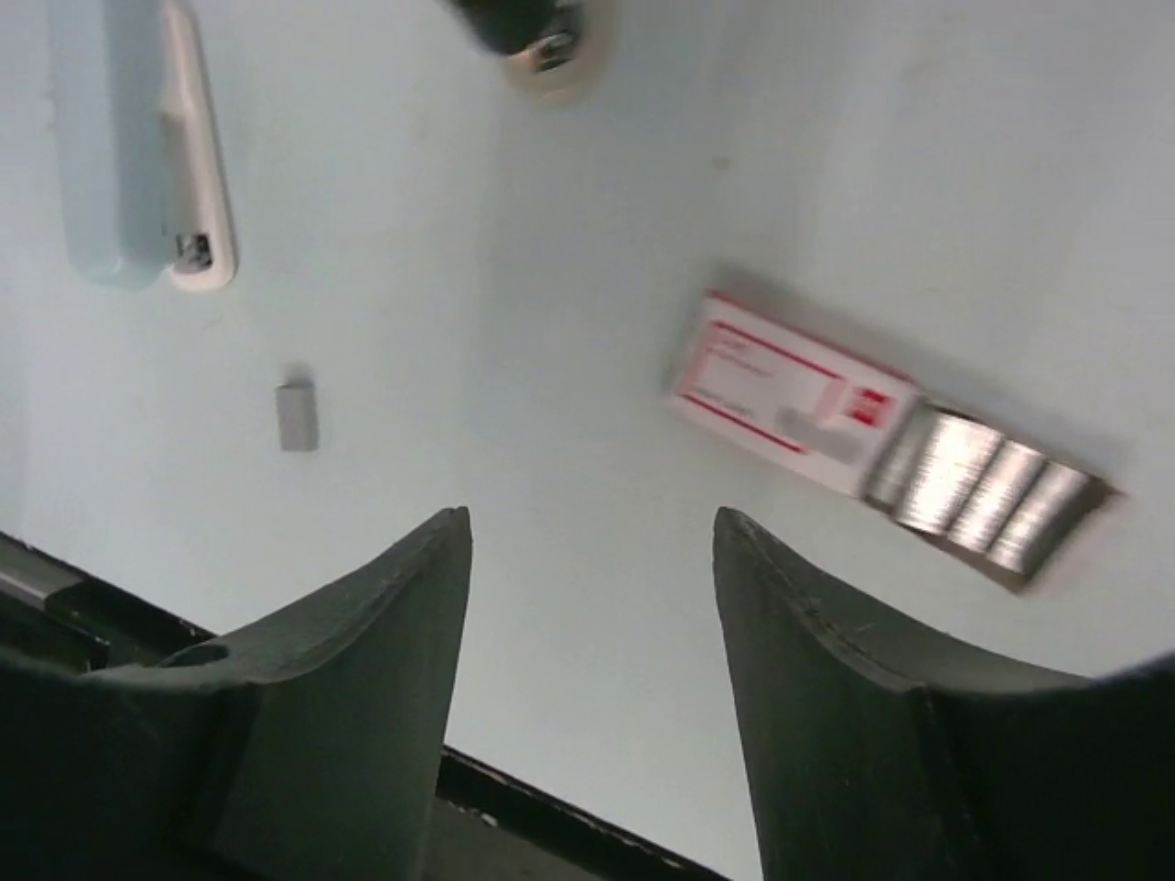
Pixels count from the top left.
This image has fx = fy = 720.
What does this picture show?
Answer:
It shows a gripper above a pale tabletop holding an open box of staples, a small grey block and stapler-like objects.
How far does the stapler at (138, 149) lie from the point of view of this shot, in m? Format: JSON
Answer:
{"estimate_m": 0.245}
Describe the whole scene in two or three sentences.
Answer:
Two dark gripper fingers reach over a pale, bluish-white tabletop with a dark edge. On it are an open red-and-white box of staples, a small grey block and a light blue and white stapler. Part of a dark green object with a cream base and a metal piece, which looks like another stapler, shows at the top.
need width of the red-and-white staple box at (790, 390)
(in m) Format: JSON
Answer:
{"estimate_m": 0.038}
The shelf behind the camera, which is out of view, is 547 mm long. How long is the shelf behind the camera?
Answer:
The shelf is 547 mm long.
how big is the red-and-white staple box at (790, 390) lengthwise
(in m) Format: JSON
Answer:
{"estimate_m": 0.068}
